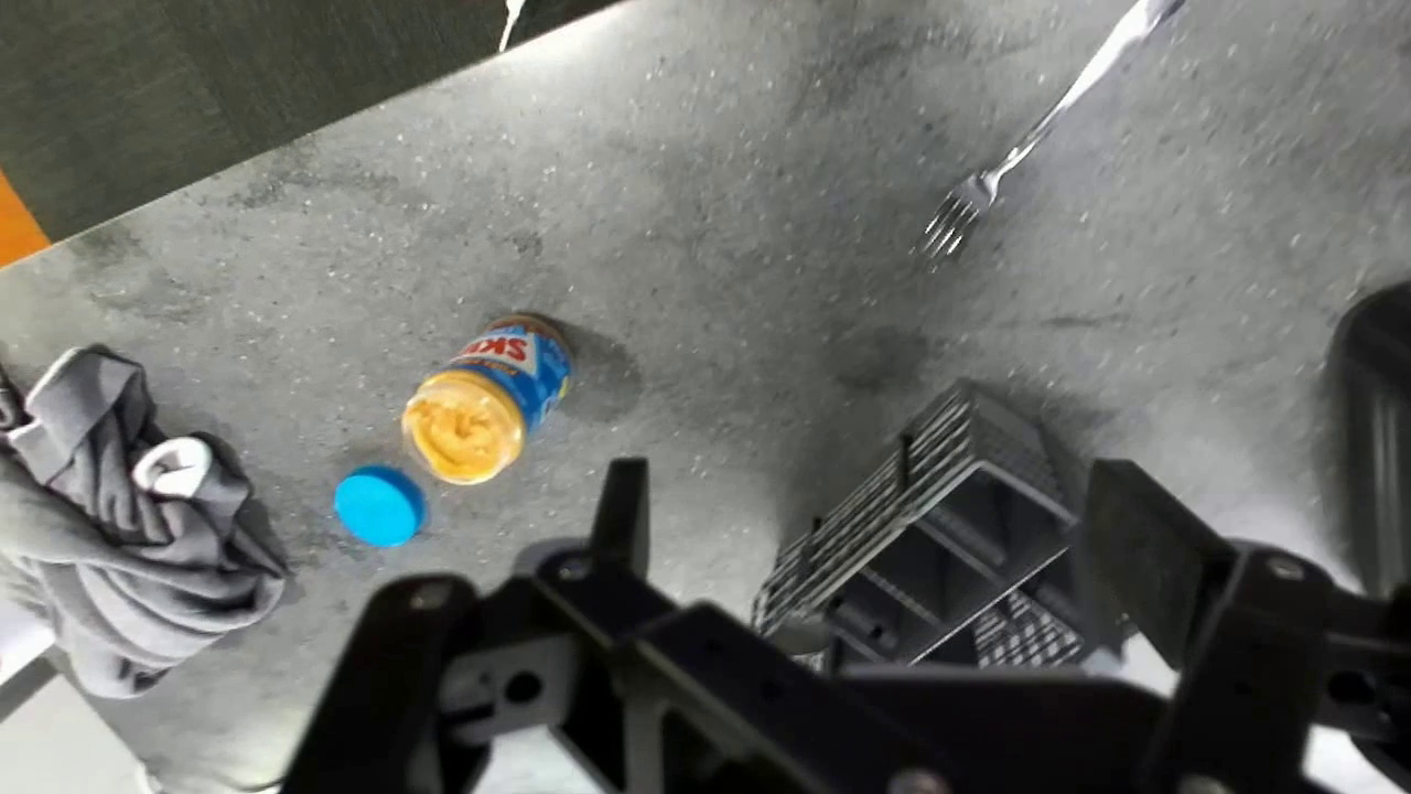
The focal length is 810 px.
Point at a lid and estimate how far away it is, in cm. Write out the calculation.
Pixel: (379, 506)
Edge pixels: (334, 506), (424, 506)
Apparent size = 424 - 334 = 90 px
Physical size ≈ 7.4 cm
Distance = focal length × physical size / apparent size = 810 × 7.4 / 90 = 66.6 cm
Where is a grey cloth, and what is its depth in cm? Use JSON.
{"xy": [122, 528], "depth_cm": 65.8}
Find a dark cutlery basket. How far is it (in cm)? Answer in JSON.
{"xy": [936, 528], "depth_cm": 50.8}
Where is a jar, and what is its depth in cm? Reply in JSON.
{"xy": [501, 386], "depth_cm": 49.9}
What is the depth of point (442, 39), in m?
1.436
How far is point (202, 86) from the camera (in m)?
1.544
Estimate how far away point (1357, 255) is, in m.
0.478
